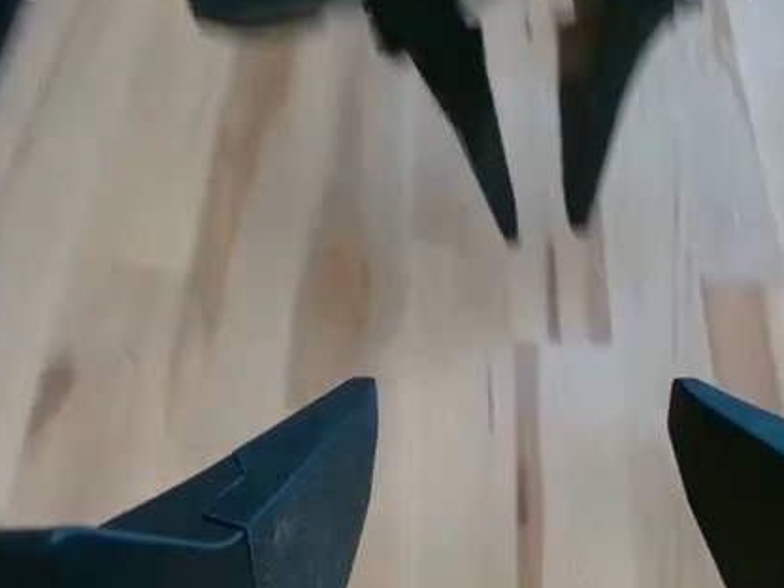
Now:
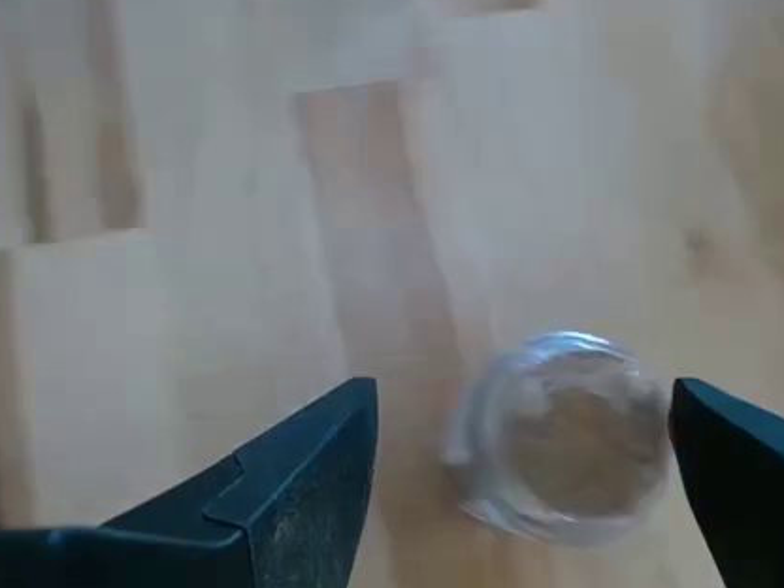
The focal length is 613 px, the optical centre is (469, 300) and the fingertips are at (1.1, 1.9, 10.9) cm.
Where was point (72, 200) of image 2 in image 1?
[571, 321]
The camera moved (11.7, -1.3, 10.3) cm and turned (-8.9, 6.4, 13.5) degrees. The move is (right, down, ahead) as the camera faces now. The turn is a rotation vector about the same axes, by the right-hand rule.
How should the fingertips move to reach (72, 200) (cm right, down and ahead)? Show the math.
In image 1: (571, 321)
Lens distortion: small
With the camera's turn undone = (571, 321) rotated by (8.9, -6.4, -13.5) degrees = (494, 210)
Parallax in x = 494 − 72 = 422 px
Pixels from centre = 494 − 469 = 25 px
Depth = (focal length × move right − pixels from centre × move ahead) / parallax = (613 × 11.7 − 25 × 10.3) / 422 = (7172.1 − 257.5) / 422 = 6914.6 / 422 = 16.4 cm
Right of the camera = (x − centre x) × depth / focal length = (72 − 469) × 16.4 / 613 = -10.6 cm
Down from the camera = (y − centre y) × depth / focal length = (200 − 300) × 16.4 / 613 = -2.7 cm
Offset = (right, down, depth) − fingertips = (-10.6, -2.7, 16.4) − (1.1, 1.9, 10.9) = (-11.7, -4.6, 5.5) cm
Between the fingers? no
